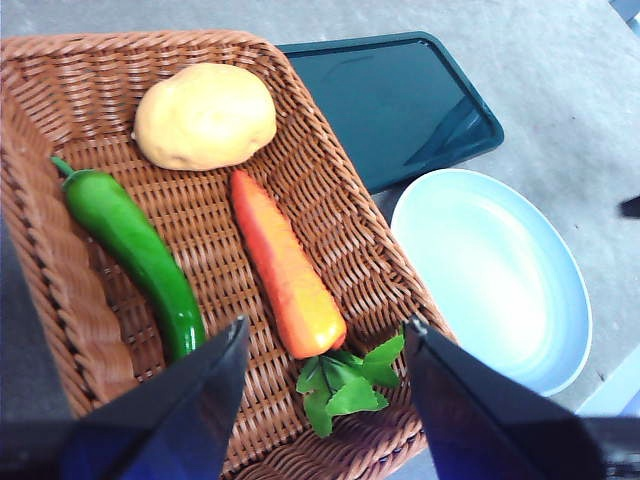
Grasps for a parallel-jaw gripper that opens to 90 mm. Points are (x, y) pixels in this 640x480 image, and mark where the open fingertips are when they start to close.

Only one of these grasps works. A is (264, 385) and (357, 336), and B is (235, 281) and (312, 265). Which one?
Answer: B

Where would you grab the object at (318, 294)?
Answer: [[226, 279], [311, 253]]

